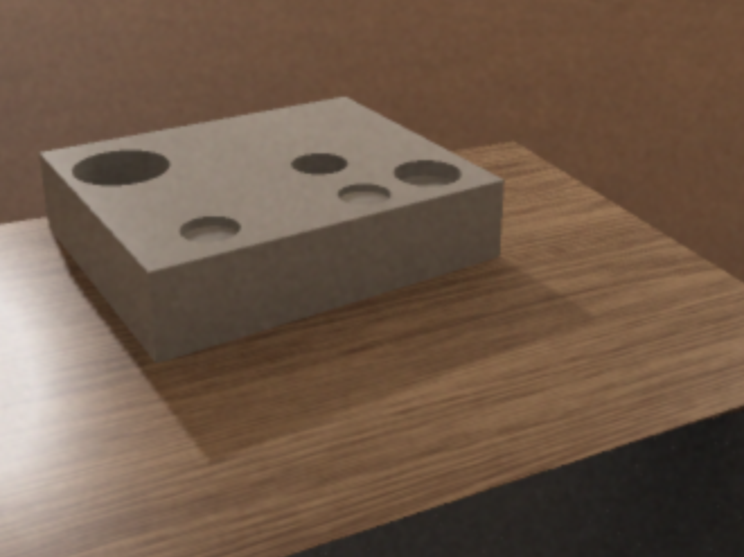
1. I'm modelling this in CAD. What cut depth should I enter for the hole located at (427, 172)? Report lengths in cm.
0.9
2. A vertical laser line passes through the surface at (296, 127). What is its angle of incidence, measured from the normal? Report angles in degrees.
0
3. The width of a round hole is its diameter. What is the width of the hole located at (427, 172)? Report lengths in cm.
3.6
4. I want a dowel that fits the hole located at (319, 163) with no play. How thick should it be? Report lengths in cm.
3.0
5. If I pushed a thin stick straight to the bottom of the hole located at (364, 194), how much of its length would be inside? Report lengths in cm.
0.4
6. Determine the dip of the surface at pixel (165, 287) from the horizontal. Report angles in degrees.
90
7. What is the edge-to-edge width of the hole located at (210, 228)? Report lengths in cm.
2.7
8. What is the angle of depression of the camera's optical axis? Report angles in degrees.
29
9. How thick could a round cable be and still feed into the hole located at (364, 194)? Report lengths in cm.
2.6
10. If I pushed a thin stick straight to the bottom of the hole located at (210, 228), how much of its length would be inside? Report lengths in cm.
0.5
